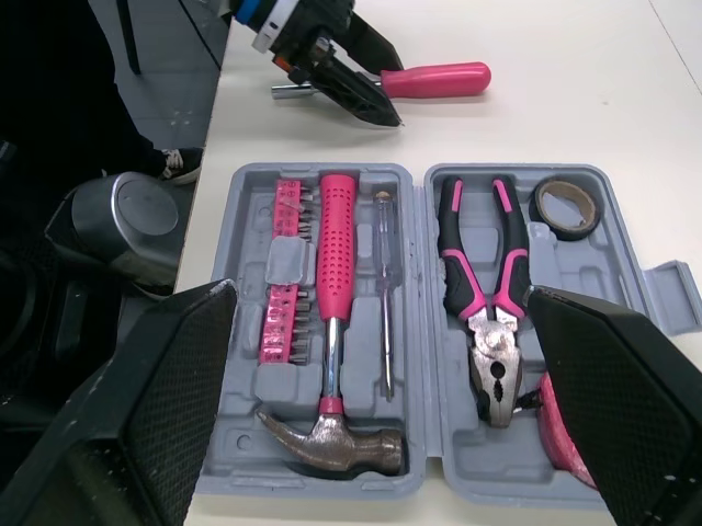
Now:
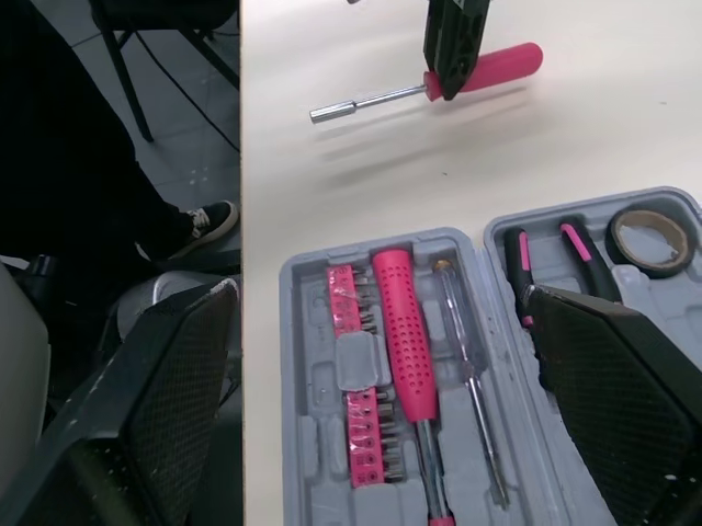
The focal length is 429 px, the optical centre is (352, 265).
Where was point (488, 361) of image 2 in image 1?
[403, 278]
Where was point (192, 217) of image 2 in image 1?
[166, 156]
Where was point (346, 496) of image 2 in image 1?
[251, 371]
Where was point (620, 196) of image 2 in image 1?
[548, 166]
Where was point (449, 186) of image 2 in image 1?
[406, 136]
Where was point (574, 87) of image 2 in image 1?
[537, 74]
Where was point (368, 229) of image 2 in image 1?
[324, 158]
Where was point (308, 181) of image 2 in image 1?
[279, 107]
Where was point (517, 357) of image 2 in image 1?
[428, 279]
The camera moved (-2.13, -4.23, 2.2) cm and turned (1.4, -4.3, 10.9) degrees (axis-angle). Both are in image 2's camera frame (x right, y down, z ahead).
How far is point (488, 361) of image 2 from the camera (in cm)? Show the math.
Same point in image 1: (403, 278)
Lens distortion: small
With the camera's turn undone = (403, 278) rotated by (-1.4, 4.3, -10.9) degrees = (438, 276)
Shift in y = 276 − 361 = -85 px
Pixels from centre = 276 − 265 = 11 px
Depth = (focal length × move down − pixels from centre × move ahead) ÷ shift = (429 × (-4.23) − 11 × 2.2) ÷ (-85) = (-1814.67 − 24.2) ÷ (-85) = -1838.87 ÷ (-85) = 21.6 cm
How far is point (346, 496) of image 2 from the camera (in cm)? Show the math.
Same point in image 1: (251, 371)
Lens distortion: small
With the camera's turn undone = (251, 371) rotated by (-1.4, 4.3, -10.9) degrees = (306, 395)
Shift in y = 395 − 496 = -101 px
Pixels from centre = 395 − 265 = 130 px
Depth = (focal length × move down − pixels from centre × move ahead) ÷ shift = (429 × (-4.23) − 130 × 2.2) ÷ (-101) = (-1814.67 − 286) ÷ (-101) = -2100.67 ÷ (-101) = 20.8 cm
